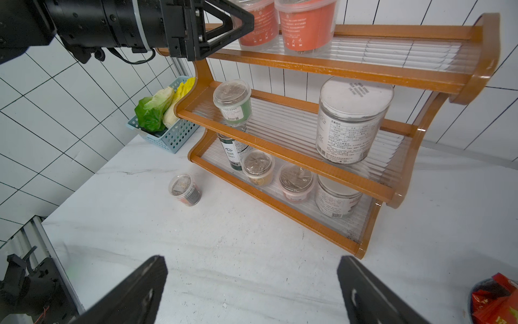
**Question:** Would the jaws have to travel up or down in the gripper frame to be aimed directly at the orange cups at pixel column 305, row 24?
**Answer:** Up

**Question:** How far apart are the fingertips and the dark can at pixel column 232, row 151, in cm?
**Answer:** Approximately 36.3 centimeters

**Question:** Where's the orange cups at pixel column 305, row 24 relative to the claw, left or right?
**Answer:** Right

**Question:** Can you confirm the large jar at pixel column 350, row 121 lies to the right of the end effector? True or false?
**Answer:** True

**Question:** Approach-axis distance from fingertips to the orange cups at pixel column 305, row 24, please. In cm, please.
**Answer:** Approximately 18.8 centimeters

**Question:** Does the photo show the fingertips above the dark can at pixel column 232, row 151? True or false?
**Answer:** False

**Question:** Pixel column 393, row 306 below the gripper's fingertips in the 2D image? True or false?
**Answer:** True

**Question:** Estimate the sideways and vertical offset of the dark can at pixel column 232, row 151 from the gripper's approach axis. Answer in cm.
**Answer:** 5.1 centimeters to the left, then 9.0 centimeters down

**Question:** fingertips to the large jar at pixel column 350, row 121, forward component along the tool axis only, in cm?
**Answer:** Approximately 16.1 centimeters

